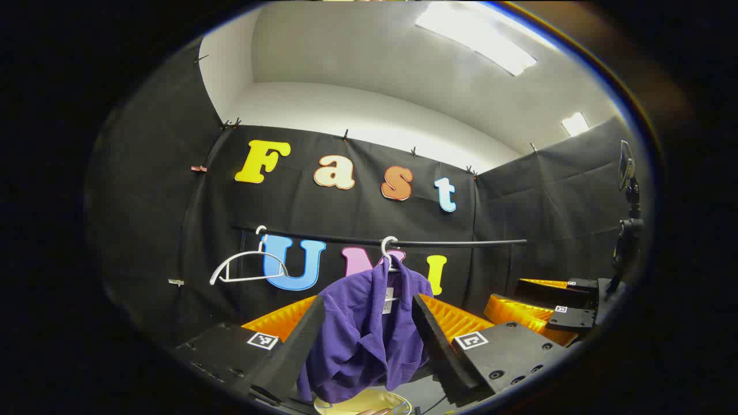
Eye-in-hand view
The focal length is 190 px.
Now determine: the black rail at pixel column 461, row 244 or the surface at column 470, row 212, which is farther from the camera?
surface at column 470, row 212
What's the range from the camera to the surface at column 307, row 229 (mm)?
892
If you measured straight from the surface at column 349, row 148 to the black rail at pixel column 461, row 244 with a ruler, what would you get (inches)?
39.1
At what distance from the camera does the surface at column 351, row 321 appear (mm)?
351
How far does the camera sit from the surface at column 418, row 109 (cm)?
199.7
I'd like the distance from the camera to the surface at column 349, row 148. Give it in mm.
1153
